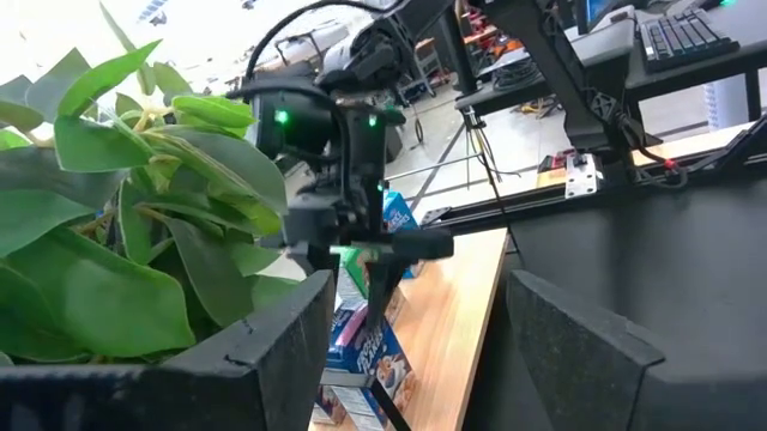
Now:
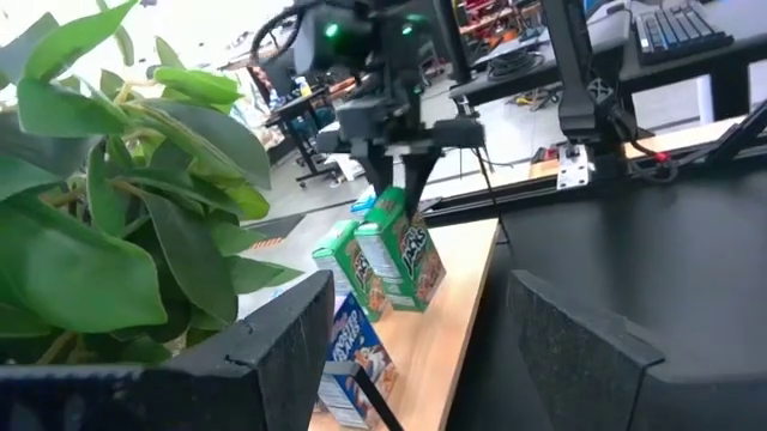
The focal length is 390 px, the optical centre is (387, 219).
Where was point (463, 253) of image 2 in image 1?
[473, 262]
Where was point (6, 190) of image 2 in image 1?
[45, 224]
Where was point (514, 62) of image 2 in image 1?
[519, 72]
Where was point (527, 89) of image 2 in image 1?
[533, 98]
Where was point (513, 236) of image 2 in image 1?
[522, 245]
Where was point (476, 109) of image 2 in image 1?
[482, 119]
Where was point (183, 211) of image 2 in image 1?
[203, 233]
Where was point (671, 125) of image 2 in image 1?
[681, 130]
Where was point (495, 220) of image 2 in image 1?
[504, 230]
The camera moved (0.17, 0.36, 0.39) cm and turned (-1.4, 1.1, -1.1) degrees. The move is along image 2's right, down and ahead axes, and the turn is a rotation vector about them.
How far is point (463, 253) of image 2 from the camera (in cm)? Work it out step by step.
Same point in image 1: (473, 262)
Lens distortion: small
Without the rotation = (473, 262) rotated by (1.4, -1.1, 1.1) degrees = (464, 254)
Shift in x = 464 - 463 = 1 px, too small to triangulate
Estimated depth ~ 57.8 cm
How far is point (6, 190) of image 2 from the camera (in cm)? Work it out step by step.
Same point in image 1: (45, 224)
Lens distortion: small
Without the rotation = (45, 224) rotated by (1.4, -1.1, 1.1) degrees = (32, 208)
Shift in x = 32 - 6 = 26 px
Pixels from centre = 32 - 387 = -355 px
Depth = (focal length * move right - pixels from centre * move ahead) / shift = (390 * 0.17 - (-355) * 0.39) / 26 = (66.3 - (-138.45)) / 26 = 204.75 / 26 = 7.9 cm
